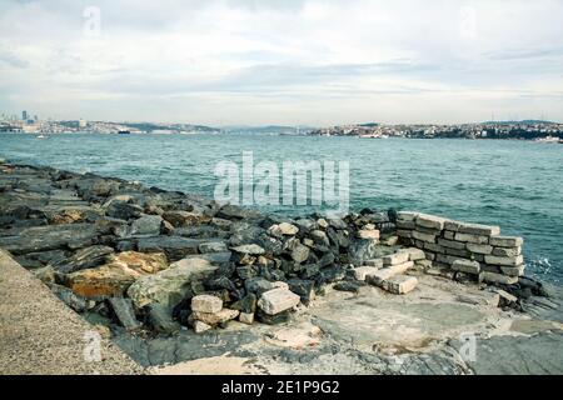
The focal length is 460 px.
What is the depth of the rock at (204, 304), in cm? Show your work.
Endpoints: (190, 303), (223, 303)
Real size ~ 39.3 cm
Apparent size = 223 - 190 = 33 px
Distance = focal length * real size / apparent size = 460 * 39.3 / 33 = 547.8 cm
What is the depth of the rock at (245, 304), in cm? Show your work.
Endpoints: (230, 305), (256, 305)
Real size ~ 32.5 cm
Apparent size = 256 - 230 = 26 px
Distance = focal length * real size / apparent size = 460 * 32.5 / 26 = 575.0 cm
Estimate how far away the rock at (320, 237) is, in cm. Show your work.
Endpoints: (310, 234), (329, 239)
Real size ~ 36.5 cm
Apparent size = sqrt((329 - 310)**2 + (239 - 234)**2) = 20 px
Distance = focal length * real size / apparent size = 460 * 36.5 / 20 = 839.5 cm
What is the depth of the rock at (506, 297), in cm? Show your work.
Endpoints: (495, 291), (516, 302)
Real size ~ 36.4 cm
Apparent size = sqrt((516 - 495)**2 + (302 - 291)**2) = 24 px
Distance = focal length * real size / apparent size = 460 * 36.4 / 24 = 697.7 cm
